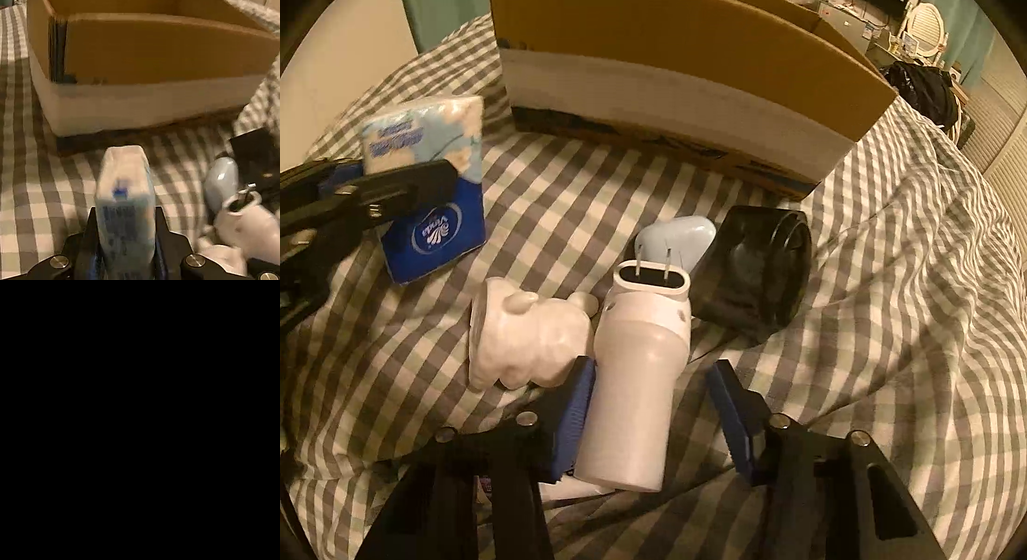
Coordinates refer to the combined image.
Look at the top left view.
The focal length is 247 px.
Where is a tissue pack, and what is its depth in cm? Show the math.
Location: (124, 211)
Endpoints: (98, 233), (155, 231)
Span in the image = √((155 - 98)² + (233 - 231)²) = 57 px
Physical span ≈ 1.9 cm
Distance from the camera = focal length · physical span / span in the image = 247 · 1.9 / 57 = 8.2 cm
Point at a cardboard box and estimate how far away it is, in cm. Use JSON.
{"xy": [134, 47], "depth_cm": 13.2}
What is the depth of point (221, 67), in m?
0.176
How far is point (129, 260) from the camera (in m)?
0.082
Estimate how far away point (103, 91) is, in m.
0.149
